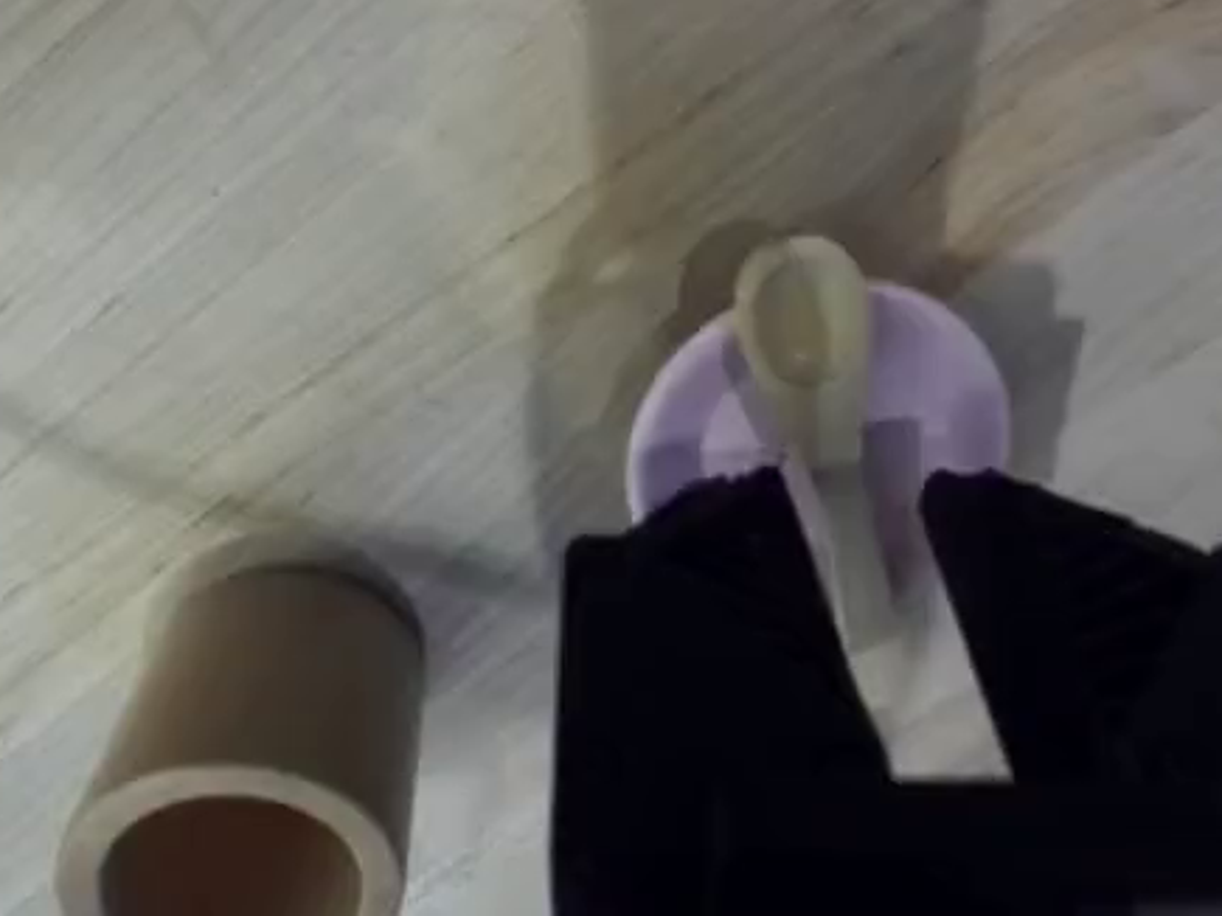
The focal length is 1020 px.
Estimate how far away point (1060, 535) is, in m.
0.17
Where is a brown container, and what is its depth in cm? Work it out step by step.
Pixel: (310, 805)
Edge pixels: (121, 722), (415, 748)
Span in pixels = √((415 − 121)² + (748 − 722)²) = 295 px
Real span ≈ 5.3 cm
Depth = focal length × real span / span in pixels = 1020 × 5.3 / 295 = 18.3 cm
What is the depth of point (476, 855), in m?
0.26
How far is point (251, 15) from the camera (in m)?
0.17
